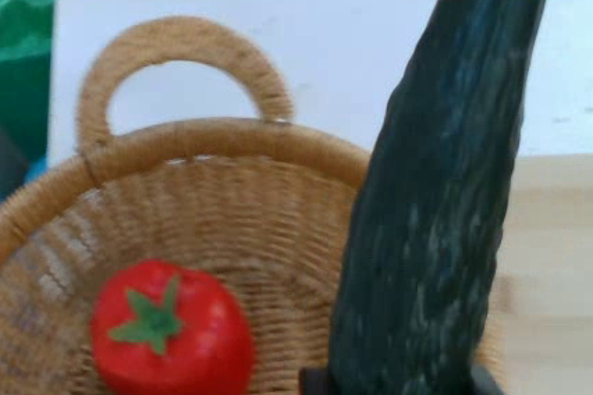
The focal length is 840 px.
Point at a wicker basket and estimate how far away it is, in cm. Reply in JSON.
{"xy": [244, 200], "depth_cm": 44.3}
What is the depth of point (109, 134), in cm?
41.4
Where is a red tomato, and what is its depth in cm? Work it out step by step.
Position in the image: (170, 331)
Endpoints: (90, 320), (252, 363)
Size in pixels = sqrt((252 - 90)^2 + (363 - 320)^2) = 168 px
True size ≈ 7.7 cm
Depth = focal length * true size / size in pixels = 840 * 7.7 / 168 = 38.5 cm
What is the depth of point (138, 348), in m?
0.372
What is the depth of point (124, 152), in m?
0.416
